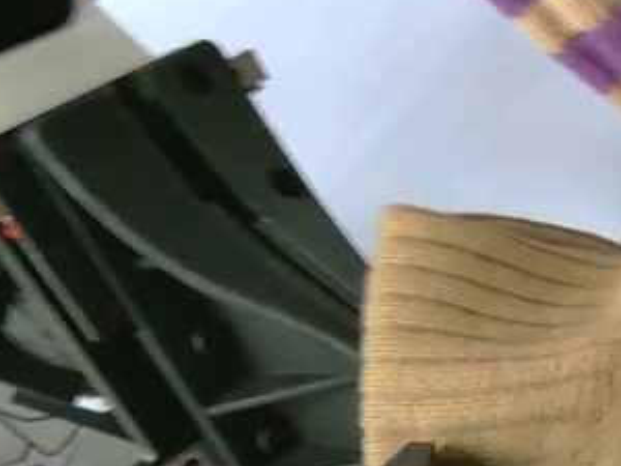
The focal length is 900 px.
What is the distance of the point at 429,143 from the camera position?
74.5 cm

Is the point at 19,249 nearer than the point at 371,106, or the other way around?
the point at 19,249

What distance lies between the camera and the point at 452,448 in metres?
0.13

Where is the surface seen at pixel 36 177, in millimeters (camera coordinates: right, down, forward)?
(-59, -11, 221)

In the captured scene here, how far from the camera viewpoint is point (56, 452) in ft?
2.91

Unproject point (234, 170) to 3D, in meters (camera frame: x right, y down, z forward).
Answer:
(-0.016, -0.014, 0.220)

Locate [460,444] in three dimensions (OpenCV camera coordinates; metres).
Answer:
(0.021, 0.030, 0.125)

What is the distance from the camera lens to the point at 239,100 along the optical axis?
9.06 inches

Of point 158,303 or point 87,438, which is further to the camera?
point 87,438

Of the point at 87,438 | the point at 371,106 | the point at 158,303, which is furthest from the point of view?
the point at 87,438

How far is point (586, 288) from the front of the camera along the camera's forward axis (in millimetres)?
127

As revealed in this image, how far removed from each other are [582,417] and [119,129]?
13.8 centimetres

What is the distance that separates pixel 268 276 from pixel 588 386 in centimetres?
10.1

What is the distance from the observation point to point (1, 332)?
0.32m

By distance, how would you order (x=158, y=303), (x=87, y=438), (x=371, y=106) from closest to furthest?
(x=158, y=303), (x=371, y=106), (x=87, y=438)

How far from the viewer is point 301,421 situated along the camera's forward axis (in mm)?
223

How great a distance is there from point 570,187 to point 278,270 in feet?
1.95

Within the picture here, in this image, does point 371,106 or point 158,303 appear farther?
point 371,106

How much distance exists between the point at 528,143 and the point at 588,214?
93mm

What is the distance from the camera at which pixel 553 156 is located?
0.74 meters

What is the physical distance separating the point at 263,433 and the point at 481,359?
0.360 ft

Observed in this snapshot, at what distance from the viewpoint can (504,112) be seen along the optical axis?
71.7cm

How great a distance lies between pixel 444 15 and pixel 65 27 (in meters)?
0.47
